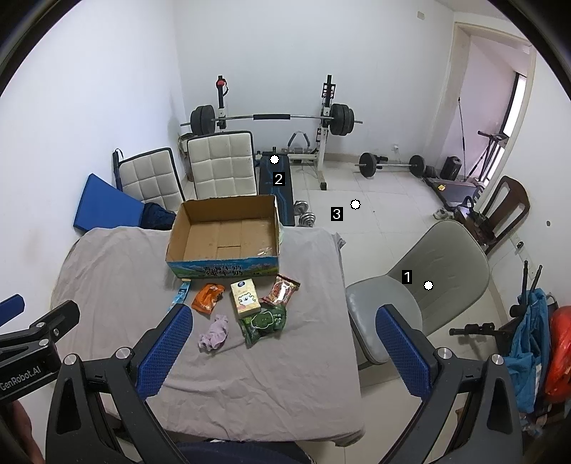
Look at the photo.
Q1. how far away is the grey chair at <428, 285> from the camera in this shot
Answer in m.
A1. 0.82

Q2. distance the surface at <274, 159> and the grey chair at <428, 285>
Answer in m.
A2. 1.76

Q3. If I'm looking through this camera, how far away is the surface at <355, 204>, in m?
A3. 1.96

